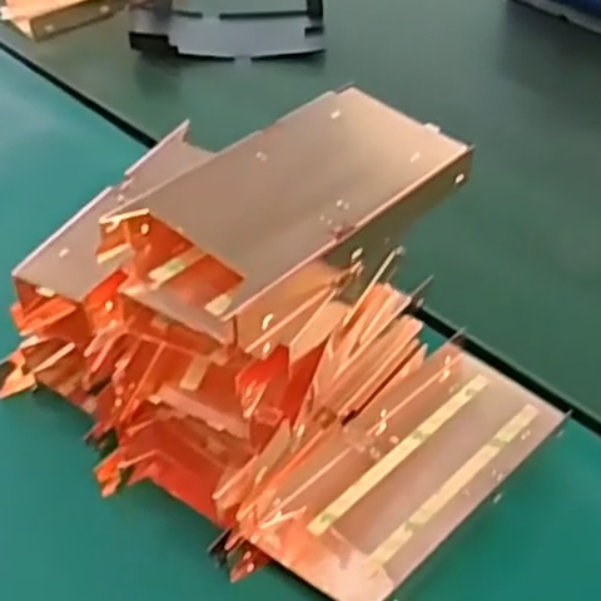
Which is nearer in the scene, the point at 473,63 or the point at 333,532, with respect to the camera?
the point at 333,532

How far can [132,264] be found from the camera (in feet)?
1.354

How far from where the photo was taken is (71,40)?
837 mm

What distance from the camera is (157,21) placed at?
0.859 meters

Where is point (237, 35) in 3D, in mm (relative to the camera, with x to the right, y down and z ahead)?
(-56, -241, 823)

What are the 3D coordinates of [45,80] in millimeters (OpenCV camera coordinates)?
(-216, -187, 781)

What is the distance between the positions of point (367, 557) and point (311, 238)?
16.2cm

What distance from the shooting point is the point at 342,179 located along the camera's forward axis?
419 millimetres

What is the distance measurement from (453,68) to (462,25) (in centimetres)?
4.9

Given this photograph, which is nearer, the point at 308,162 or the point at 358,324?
the point at 308,162

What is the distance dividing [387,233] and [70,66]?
487 mm

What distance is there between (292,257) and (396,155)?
0.296ft

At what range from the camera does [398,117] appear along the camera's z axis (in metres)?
0.453

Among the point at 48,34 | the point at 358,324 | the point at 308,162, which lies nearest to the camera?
the point at 308,162

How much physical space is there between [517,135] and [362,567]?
514 millimetres

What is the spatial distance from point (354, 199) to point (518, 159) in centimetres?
43.8

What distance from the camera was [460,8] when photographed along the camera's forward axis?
2.947 ft

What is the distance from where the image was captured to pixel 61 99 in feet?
2.486

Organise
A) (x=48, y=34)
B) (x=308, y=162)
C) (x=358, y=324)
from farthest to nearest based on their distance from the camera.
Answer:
(x=48, y=34)
(x=358, y=324)
(x=308, y=162)

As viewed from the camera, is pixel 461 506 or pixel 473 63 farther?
pixel 473 63

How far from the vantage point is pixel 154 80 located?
799 millimetres

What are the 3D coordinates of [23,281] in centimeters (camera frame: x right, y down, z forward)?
(-14.4, -0.9, 47.0)

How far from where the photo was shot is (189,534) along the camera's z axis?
1.514 ft
